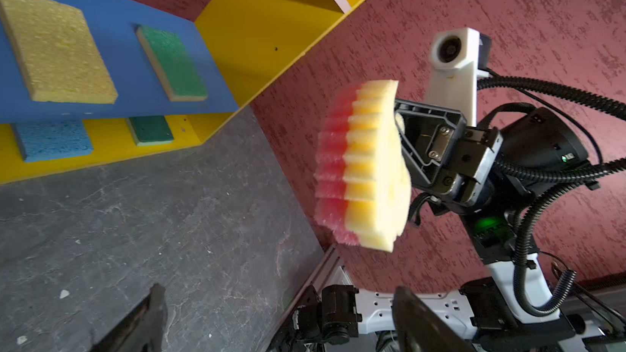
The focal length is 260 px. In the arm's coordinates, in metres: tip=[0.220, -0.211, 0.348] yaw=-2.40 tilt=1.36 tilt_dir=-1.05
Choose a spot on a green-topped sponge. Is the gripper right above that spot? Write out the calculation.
Green-topped sponge: at (167, 54)
Going straight down, the gripper lands: below the picture
Offset right in the picture ≈ -0.066 m
Offset up in the picture ≈ 0.357 m
Picture right, in the arm's axes = (cos(yaw), sin(yaw)) = (cos(-2.40), sin(-2.40)) = (-0.737, -0.675)
Picture up, in the arm's axes = (-sin(yaw), cos(yaw)) = (0.675, -0.737)
Move = offset right × picture right + offset up × picture up = -0.066 × (-0.737, -0.675) + 0.357 × (0.675, -0.737) = (0.290, -0.219) m
New position = tip + move = (0.220, -0.211) + (0.290, -0.219) = (0.510, -0.430) m
Length of the move = √(0.290² + (-0.219)²) = 0.363 m
Lined up (within 0.02 m)? 0.363 ≥ 0.02, so no
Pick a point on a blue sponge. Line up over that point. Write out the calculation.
Blue sponge: at (45, 140)
Going straight down, the gripper lands: below the picture
Offset right in the picture ≈ -0.121 m
Offset up in the picture ≈ 0.229 m
Picture right, in the arm's axes = (cos(yaw), sin(yaw)) = (cos(-2.40), sin(-2.40)) = (-0.737, -0.675)
Picture up, in the arm's axes = (-sin(yaw), cos(yaw)) = (0.675, -0.737)
Move = offset right × picture right + offset up × picture up = -0.121 × (-0.737, -0.675) + 0.229 × (0.675, -0.737) = (0.244, -0.087) m
New position = tip + move = (0.220, -0.211) + (0.244, -0.087) = (0.464, -0.298) m
Length of the move = √(0.244² + (-0.087)²) = 0.259 m
Lined up already (within 0.02 m)? 0.259 ≥ 0.02, so no
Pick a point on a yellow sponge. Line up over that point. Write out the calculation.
Yellow sponge: at (66, 74)
Going straight down, the gripper lands: below the picture
Offset right in the picture ≈ -0.130 m
Offset up in the picture ≈ 0.215 m
Picture right, in the arm's axes = (cos(yaw), sin(yaw)) = (cos(-2.40), sin(-2.40)) = (-0.737, -0.675)
Picture up, in the arm's axes = (-sin(yaw), cos(yaw)) = (0.675, -0.737)
Move = offset right × picture right + offset up × picture up = -0.130 × (-0.737, -0.675) + 0.215 × (0.675, -0.737) = (0.241, -0.071) m
New position = tip + move = (0.220, -0.211) + (0.241, -0.071) = (0.461, -0.282) m
Length of the move = √(0.241² + (-0.071)²) = 0.251 m
Lined up already (within 0.02 m)? 0.251 ≥ 0.02, so no
